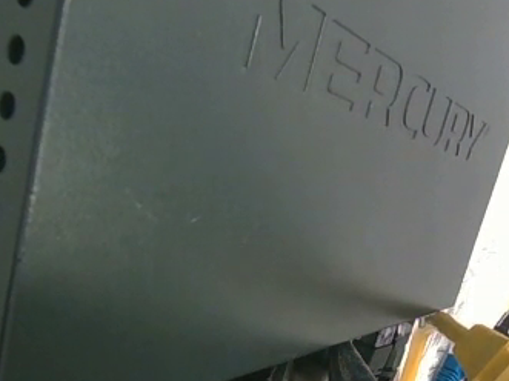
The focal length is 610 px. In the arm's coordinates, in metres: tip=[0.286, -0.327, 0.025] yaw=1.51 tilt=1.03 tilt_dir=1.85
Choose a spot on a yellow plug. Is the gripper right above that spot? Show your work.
Yellow plug: at (502, 372)
Spot straight below the gripper: (308, 350)
Gap right in the picture ~ 0.008 m
Gap up in the picture ~ 0.009 m (as if seen from straight overhead; perspective puts the point's pixel below the landing spot)
Picture right, in the arm's axes = (cos(yaw), sin(yaw)) = (cos(1.51), sin(1.51)) = (0.061, 0.998)
Picture up, in the arm's axes = (-sin(yaw), cos(yaw)) = (-0.998, 0.061)
Move = gap right * picture right + gap up * picture up = 0.008 * (0.061, 0.998) + 0.009 * (-0.998, 0.061) = (-0.008, 0.009) m
Target = tip + move = (0.286, -0.327) + (-0.008, 0.009) = (0.278, -0.318) m
Length of the move = sqrt((-0.008)**2 + 0.009**2) = 0.012 m
Lined up (within 0.02 m)? 0.012 < 0.02, so yes
